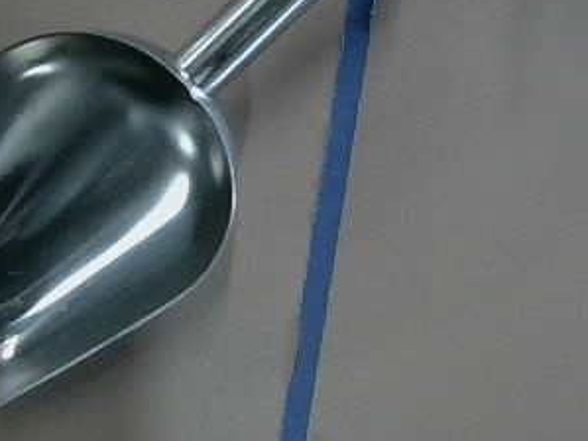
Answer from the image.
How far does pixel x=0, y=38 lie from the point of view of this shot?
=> 32.2 centimeters or so.
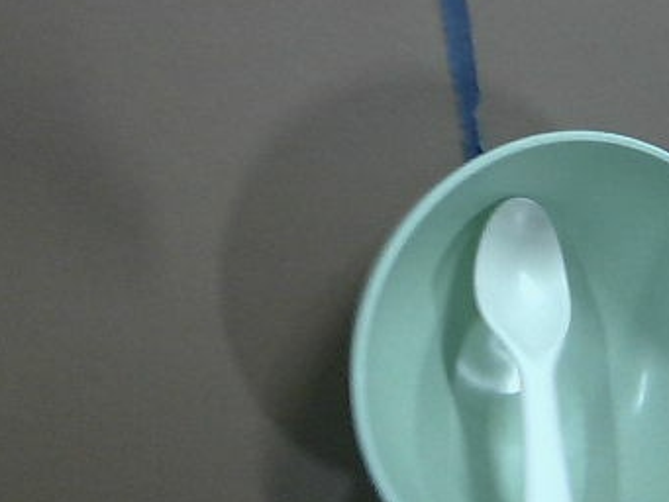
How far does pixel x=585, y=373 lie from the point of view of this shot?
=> 30.8 centimeters or so.
